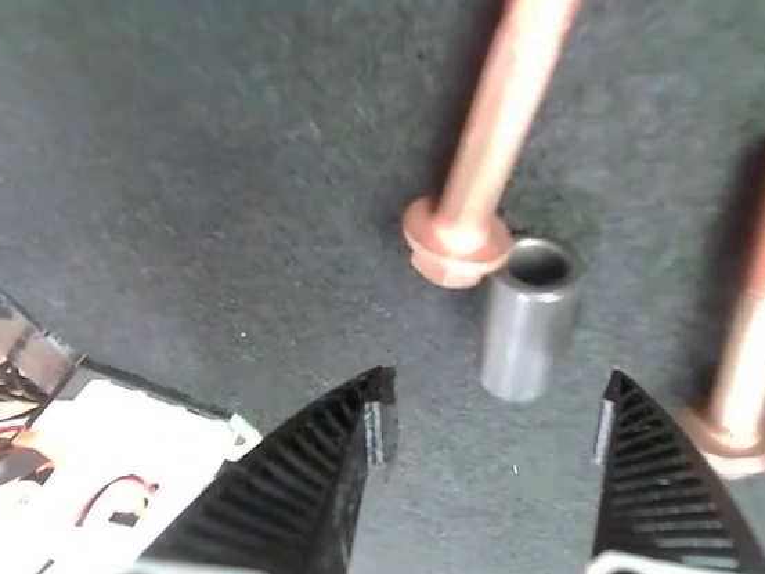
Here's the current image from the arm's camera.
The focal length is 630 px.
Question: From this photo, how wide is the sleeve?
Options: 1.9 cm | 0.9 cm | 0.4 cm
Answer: 1.9 cm

